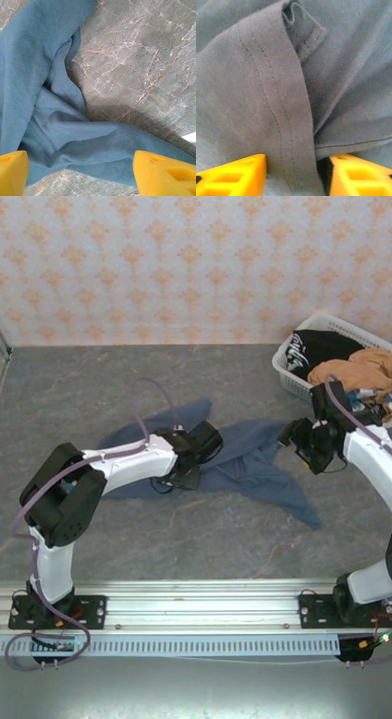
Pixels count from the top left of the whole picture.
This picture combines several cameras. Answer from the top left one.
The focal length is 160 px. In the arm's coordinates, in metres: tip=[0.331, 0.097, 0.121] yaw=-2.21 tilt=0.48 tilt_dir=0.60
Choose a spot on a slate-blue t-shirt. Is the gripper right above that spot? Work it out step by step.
Slate-blue t-shirt: pixel (29, 82)
Spot straight below the gripper: (121, 104)
Gap right in the image ≈ -0.105 m
Gap up in the image ≈ 0.022 m
Image right, in the arm's axes = (cos(yaw), sin(yaw)) = (cos(-2.21), sin(-2.21)) = (-0.597, -0.803)
Image up, in the arm's axes = (-sin(yaw), cos(yaw)) = (0.803, -0.597)
Move = gap right × image right + gap up × image up = -0.105 × (-0.597, -0.803) + 0.022 × (0.803, -0.597) = (0.080, 0.071) m
Target = tip + move = (0.331, 0.097) + (0.080, 0.071) = (0.411, 0.168) m
Distance to move = √(0.080² + 0.071²) = 0.107 m
Lined up (within 0.02 m)? 0.107 ≥ 0.02, so no
